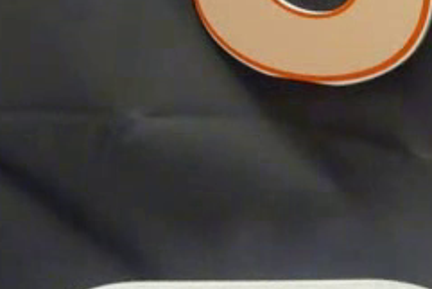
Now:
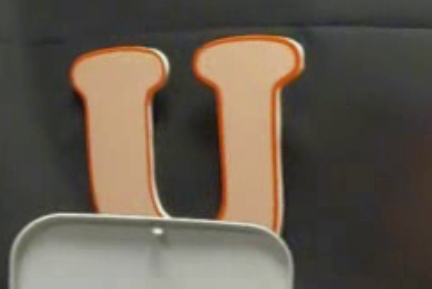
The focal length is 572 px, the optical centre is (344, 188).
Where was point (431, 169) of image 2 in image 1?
out of view
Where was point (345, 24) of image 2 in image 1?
out of view
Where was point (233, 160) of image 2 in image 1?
out of view
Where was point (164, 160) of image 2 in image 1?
out of view
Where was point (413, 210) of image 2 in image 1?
out of view
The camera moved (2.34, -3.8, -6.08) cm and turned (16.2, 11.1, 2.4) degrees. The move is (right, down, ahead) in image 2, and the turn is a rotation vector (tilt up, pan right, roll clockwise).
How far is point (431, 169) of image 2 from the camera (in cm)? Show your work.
Same point in image 1: out of view, so can't triangulate
Estimated depth ≈ 29.9 cm
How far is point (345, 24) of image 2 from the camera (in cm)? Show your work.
Same point in image 1: out of view, so can't triangulate
Estimated depth ≈ 30.6 cm
